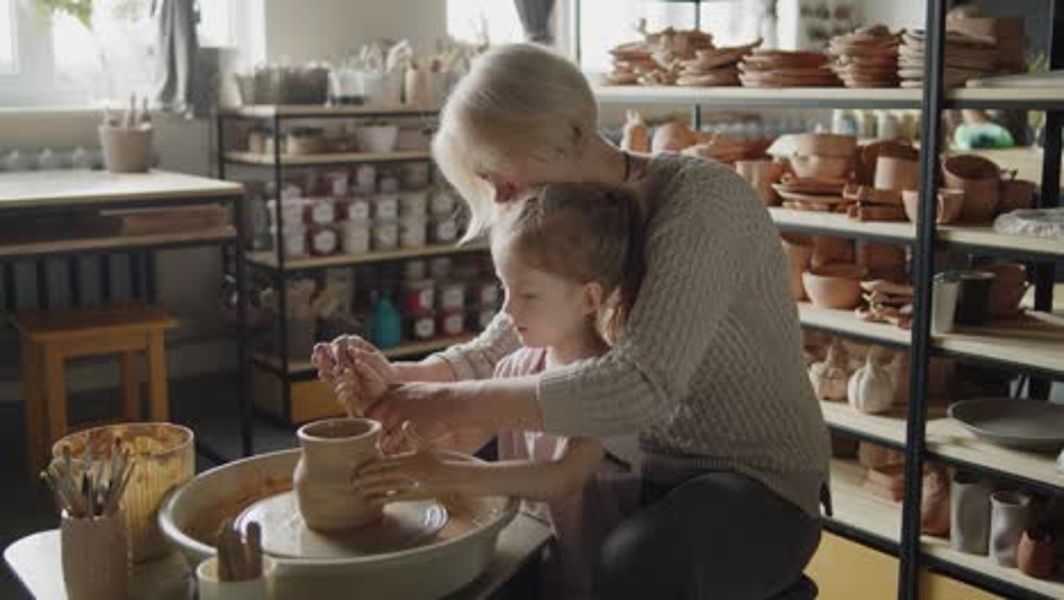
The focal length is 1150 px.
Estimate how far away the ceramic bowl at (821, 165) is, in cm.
263.7
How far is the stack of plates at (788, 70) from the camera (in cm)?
259.6
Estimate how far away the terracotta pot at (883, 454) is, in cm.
269.0
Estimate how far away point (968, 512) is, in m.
2.29
